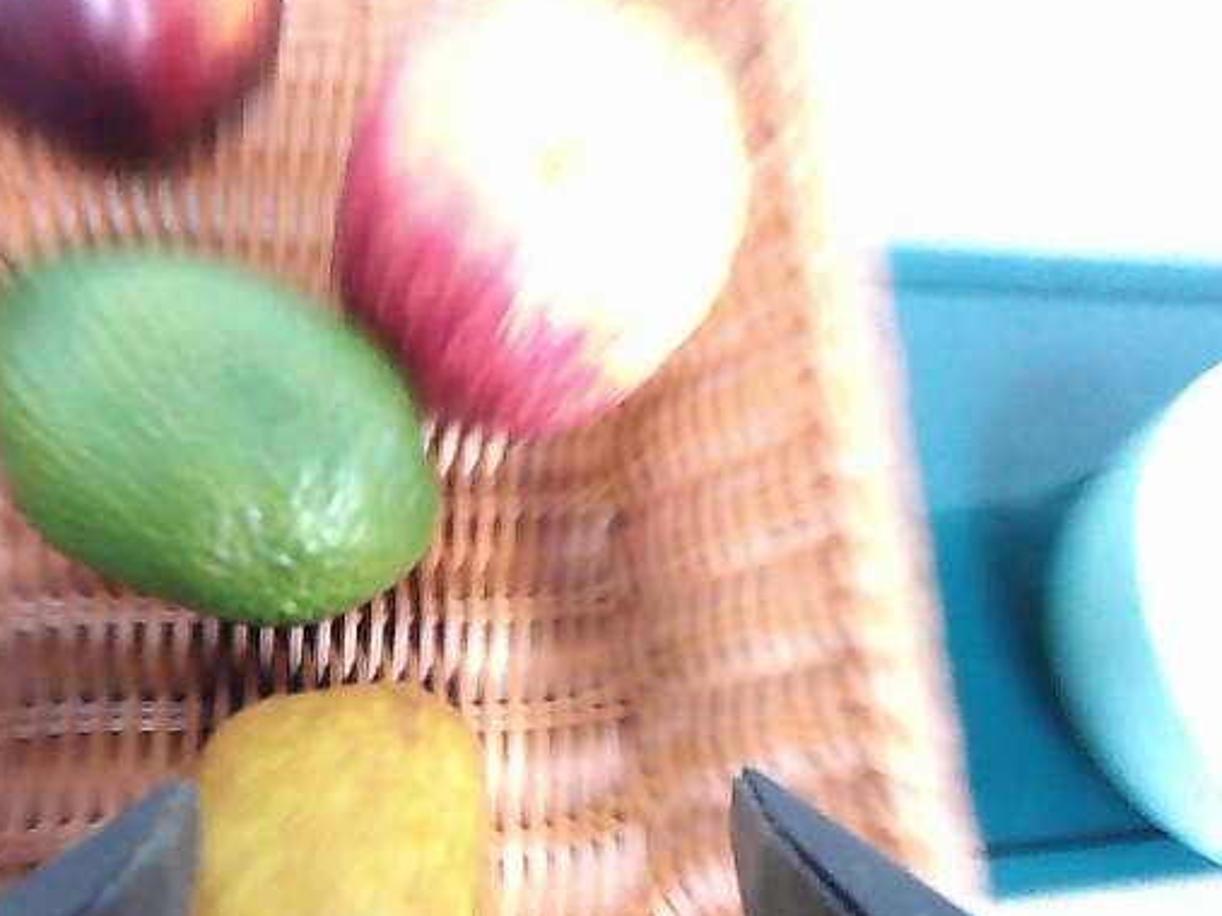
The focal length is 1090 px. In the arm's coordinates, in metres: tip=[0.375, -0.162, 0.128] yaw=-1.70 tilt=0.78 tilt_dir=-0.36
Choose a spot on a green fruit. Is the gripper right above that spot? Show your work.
Green fruit: at (201, 435)
Spot straight below the gripper: (402, 860)
Offset right in the image ≈ -0.036 m
Offset up in the image ≈ 0.065 m
Image right, in the arm's axes = (cos(yaw), sin(yaw)) = (cos(-1.70), sin(-1.70)) = (-0.129, -0.992)
Image up, in the arm's axes = (-sin(yaw), cos(yaw)) = (0.992, -0.129)
Move = offset right * image right + offset up * image up = -0.036 * (-0.129, -0.992) + 0.065 * (0.992, -0.129) = (0.069, 0.027) m
Target = tip + move = (0.375, -0.162) + (0.069, 0.027) = (0.444, -0.135) m
Length of the move = sqrt(0.069^2 + 0.027^2) = 0.074 m
Lined up (within 0.02 m)? 0.074 >= 0.02, so no
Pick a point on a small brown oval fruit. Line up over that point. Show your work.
Small brown oval fruit: at (331, 893)
Spot straight below the gripper: (402, 860)
Offset right in the image ≈ -0.011 m
Offset up in the image ≈ -0.004 m
Image right, in the arm's axes = (cos(yaw), sin(yaw)) = (cos(-1.70), sin(-1.70)) = (-0.129, -0.992)
Image up, in the arm's axes = (-sin(yaw), cos(yaw)) = (0.992, -0.129)
Move = offset right * image right + offset up * image up = -0.011 * (-0.129, -0.992) + (-0.004) * (0.992, -0.129) = (-0.003, 0.011) m
Target = tip + move = (0.375, -0.162) + (-0.003, 0.011) = (0.372, -0.151) m
Length of the move = sqrt((-0.003)^2 + 0.011^2) = 0.011 m
Lined up before moving (within 0.02 m)? 0.011 < 0.02, so yes
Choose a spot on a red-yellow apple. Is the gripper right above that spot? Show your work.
Red-yellow apple: at (550, 196)
Spot straight below the gripper: (402, 860)
Offset right in the image ≈ 0.016 m
Offset up in the image ≈ 0.101 m
Image right, in the arm's axes = (cos(yaw), sin(yaw)) = (cos(-1.70), sin(-1.70)) = (-0.129, -0.992)
Image up, in the arm's axes = (-sin(yaw), cos(yaw)) = (0.992, -0.129)
Move = offset right * image right + offset up * image up = 0.016 * (-0.129, -0.992) + 0.101 * (0.992, -0.129) = (0.098, -0.029) m
Target = tip + move = (0.375, -0.162) + (0.098, -0.029) = (0.473, -0.191) m
Length of the move = sqrt(0.098^2 + (-0.029)^2) = 0.102 m
Lined up (within 0.02 m)? 0.102 >= 0.02, so no
